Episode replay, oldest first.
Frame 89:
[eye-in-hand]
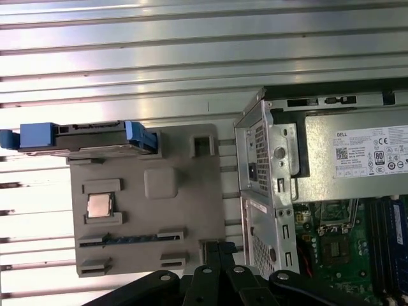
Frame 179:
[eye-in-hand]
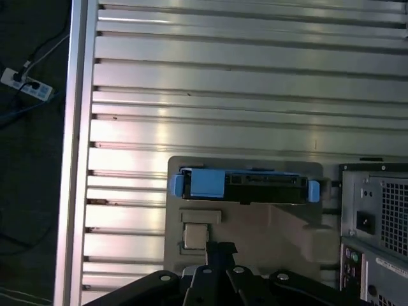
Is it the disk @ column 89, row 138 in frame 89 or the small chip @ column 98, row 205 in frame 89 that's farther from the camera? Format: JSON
{"value": "small chip"}

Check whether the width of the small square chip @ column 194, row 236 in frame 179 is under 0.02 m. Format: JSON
{"value": false}

